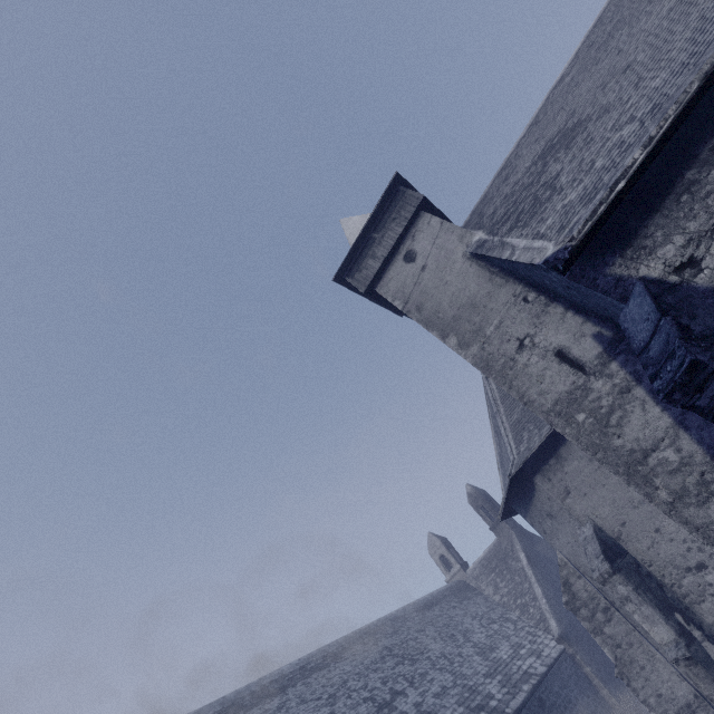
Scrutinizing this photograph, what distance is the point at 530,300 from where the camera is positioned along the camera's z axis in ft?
28.7

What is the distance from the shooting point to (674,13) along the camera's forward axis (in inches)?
268

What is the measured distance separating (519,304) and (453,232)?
3.31 m

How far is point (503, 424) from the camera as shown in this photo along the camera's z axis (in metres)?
13.3

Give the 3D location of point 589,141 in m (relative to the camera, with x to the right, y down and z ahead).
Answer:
(4.73, -4.39, 7.27)

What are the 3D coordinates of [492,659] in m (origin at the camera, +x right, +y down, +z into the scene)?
(6.22, 13.91, 16.39)

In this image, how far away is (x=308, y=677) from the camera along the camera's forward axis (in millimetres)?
15781

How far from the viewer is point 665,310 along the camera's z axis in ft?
14.8

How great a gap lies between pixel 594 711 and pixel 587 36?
25.4 m

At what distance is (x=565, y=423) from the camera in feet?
25.2

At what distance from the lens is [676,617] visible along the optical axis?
8414 mm

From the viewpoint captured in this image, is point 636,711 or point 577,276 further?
point 636,711

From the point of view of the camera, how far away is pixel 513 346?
8805mm

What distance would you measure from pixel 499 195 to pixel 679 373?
840 cm

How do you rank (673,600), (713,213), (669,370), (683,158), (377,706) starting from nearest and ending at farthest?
1. (669,370)
2. (713,213)
3. (683,158)
4. (673,600)
5. (377,706)

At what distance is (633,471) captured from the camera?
6.71 m

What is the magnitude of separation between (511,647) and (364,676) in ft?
24.6

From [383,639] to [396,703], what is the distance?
5531 mm

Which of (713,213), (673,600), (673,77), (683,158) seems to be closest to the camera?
(713,213)

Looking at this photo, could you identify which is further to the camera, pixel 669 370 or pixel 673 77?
pixel 673 77

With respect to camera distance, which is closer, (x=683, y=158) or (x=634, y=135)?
(x=683, y=158)

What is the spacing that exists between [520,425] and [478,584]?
19.6 metres

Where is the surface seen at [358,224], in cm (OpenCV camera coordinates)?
(7, -588, 1589)
